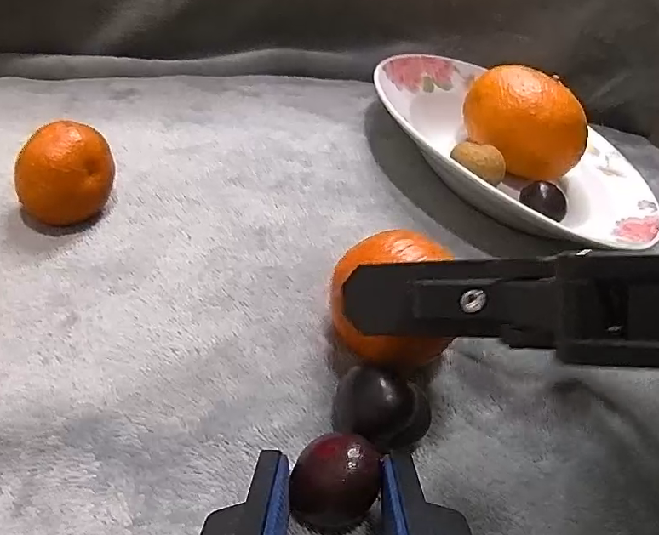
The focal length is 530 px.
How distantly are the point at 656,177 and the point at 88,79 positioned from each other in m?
0.43

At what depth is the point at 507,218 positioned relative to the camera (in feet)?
0.73

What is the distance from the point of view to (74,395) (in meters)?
0.12

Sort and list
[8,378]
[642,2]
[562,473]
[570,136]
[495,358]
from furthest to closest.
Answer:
[642,2] > [570,136] > [495,358] > [562,473] > [8,378]

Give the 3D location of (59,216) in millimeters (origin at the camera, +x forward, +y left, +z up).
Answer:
(160, 91, 19)

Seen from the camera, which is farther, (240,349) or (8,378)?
(240,349)

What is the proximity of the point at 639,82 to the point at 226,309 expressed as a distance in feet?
1.50

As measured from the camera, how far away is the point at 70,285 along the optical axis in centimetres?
15.1

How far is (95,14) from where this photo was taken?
0.25 m

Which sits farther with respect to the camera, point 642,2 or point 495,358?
point 642,2

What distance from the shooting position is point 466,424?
152mm

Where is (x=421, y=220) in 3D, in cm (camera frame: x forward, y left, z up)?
(22.6, -4.0, 2.1)

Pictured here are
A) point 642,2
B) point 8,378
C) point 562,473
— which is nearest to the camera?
point 8,378

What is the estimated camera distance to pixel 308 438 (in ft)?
0.44

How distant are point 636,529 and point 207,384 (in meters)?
0.14

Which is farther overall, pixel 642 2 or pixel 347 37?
pixel 642 2

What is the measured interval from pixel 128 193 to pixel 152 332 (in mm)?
68

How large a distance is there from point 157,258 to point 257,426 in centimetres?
6.9

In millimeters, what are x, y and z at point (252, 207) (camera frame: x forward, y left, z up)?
(200, 30, 23)

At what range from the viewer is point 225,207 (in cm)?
19.6

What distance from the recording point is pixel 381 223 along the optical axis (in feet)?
0.71

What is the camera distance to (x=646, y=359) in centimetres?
6.8
